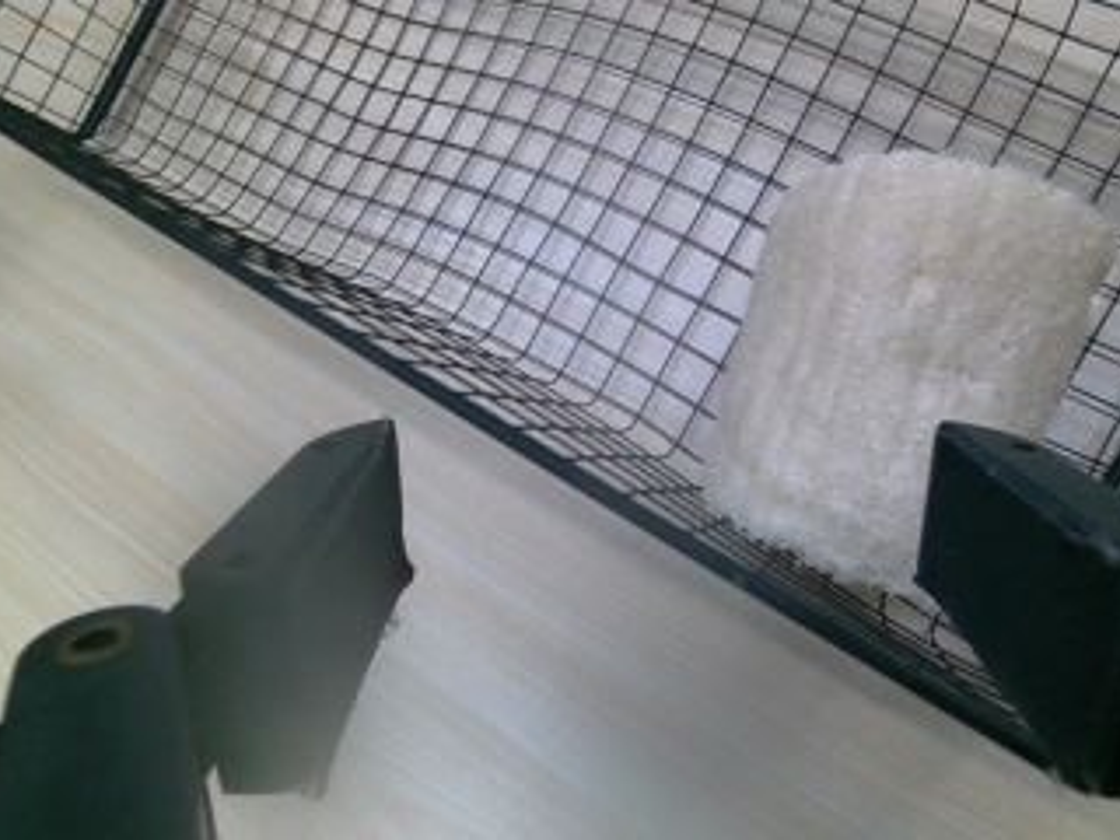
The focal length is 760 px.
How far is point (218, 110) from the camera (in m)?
0.281
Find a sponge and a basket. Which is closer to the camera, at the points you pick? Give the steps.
Sponge: pixel (936, 260), depth ≈ 13.2 cm
Basket: pixel (484, 176), depth ≈ 24.0 cm
Compare the depths: 13.2 < 24.0
Closer to the camera: sponge
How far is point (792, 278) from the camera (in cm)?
14.8
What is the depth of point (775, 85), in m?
0.212
